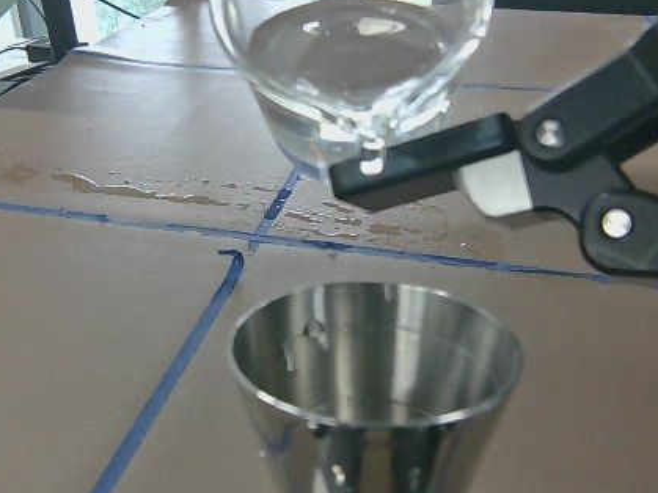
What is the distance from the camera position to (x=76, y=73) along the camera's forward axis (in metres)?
0.935

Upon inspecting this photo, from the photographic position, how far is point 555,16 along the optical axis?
1170mm

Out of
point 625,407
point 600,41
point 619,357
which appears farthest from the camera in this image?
point 600,41

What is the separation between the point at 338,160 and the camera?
6.17 inches

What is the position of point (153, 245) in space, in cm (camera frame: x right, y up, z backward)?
(-13.7, 0.1, -56.8)

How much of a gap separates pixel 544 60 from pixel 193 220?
59.1 centimetres

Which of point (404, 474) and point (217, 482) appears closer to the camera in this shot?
point (404, 474)

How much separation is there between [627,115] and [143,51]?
3.199ft

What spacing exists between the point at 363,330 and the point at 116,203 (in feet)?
1.571

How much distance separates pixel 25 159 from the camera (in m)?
0.705

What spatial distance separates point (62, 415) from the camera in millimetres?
411

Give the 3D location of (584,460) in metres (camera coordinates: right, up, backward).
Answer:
(0.132, -0.110, -0.385)

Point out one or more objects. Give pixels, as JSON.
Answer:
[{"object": "tilted glass cup", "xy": [350, 2]}]

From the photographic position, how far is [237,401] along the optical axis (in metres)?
0.422

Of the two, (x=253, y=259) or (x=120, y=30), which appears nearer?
(x=253, y=259)

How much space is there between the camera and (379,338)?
0.192m

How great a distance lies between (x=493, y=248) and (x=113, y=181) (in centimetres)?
34.3

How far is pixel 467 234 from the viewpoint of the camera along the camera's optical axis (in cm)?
58.2
